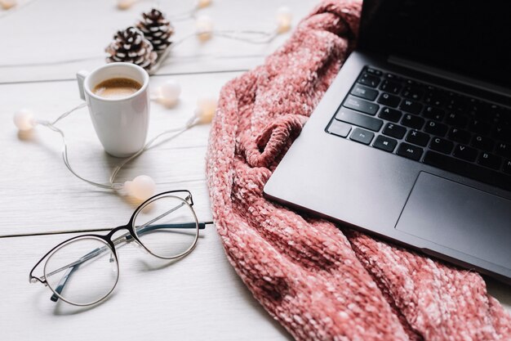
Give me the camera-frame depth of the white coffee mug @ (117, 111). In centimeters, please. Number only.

71.6

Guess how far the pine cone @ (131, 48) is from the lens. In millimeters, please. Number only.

838

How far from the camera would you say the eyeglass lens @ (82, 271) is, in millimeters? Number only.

681

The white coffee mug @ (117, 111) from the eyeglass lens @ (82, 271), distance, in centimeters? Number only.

13.8

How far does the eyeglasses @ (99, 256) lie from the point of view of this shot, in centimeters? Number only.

68.8

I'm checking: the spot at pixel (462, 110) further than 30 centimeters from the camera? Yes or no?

Yes

